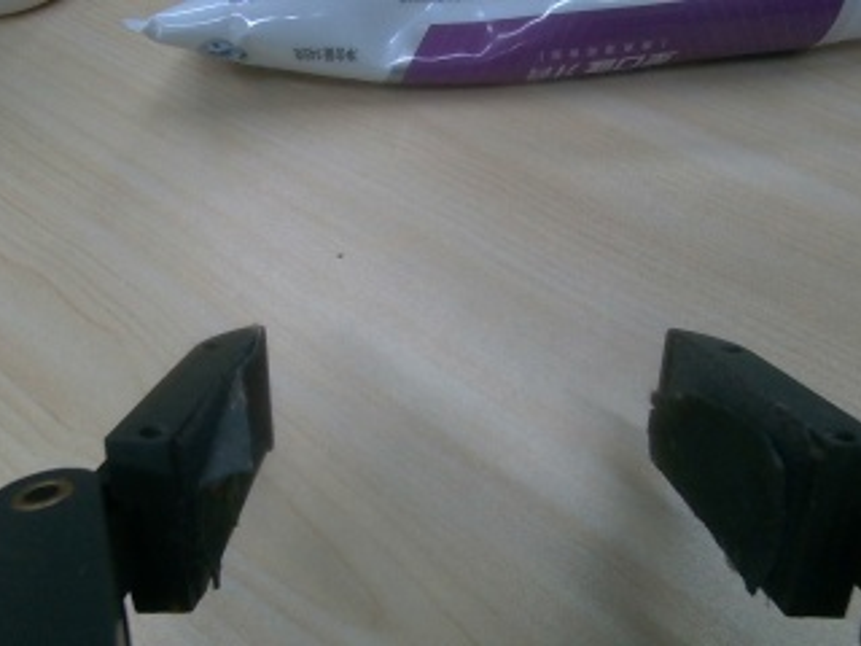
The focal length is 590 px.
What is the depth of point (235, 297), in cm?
14.4
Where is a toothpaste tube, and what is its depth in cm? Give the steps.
Position in the image: (391, 41)
Edge pixels: (157, 41), (835, 41)
Apparent size = 835 − 157 = 678 px
Actual size ≈ 17.6 cm
Depth = focal length × actual size ÷ apparent size = 590 × 17.6 ÷ 678 = 15.3 cm
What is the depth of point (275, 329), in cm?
13.9
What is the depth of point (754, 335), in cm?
12.5
